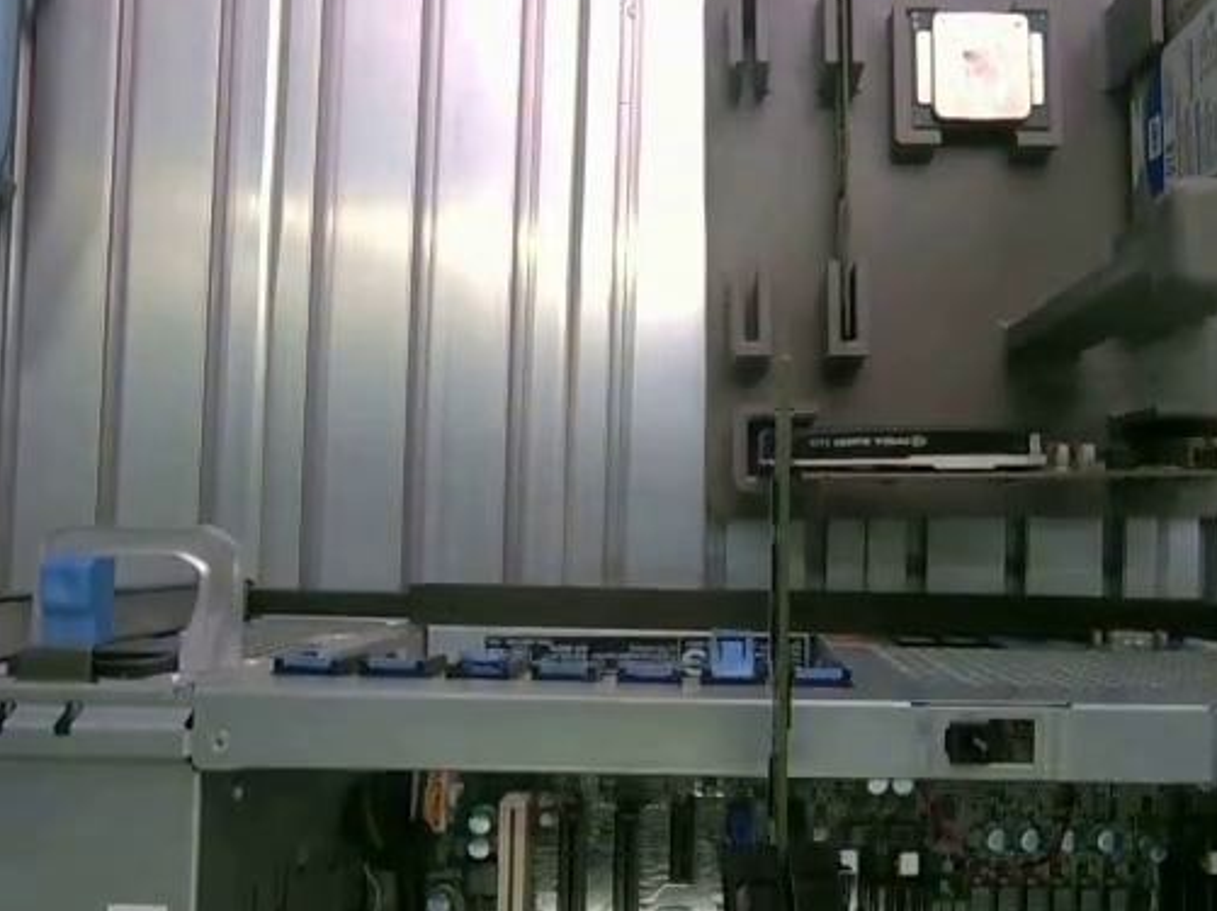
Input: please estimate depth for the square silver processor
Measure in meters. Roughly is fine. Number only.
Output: 0.36
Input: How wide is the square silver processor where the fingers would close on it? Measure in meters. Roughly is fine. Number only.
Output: 0.04
